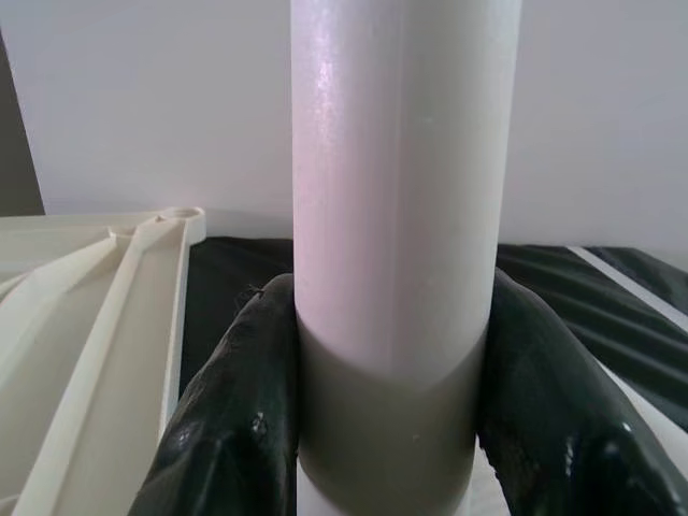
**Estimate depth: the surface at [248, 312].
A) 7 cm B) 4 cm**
A) 7 cm

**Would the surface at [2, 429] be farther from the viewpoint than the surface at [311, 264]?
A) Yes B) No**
A) Yes

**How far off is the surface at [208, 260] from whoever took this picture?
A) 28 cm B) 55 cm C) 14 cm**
B) 55 cm

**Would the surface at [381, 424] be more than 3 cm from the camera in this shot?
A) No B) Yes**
B) Yes

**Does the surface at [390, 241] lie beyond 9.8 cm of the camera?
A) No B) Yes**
A) No

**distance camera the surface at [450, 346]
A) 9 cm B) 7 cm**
B) 7 cm

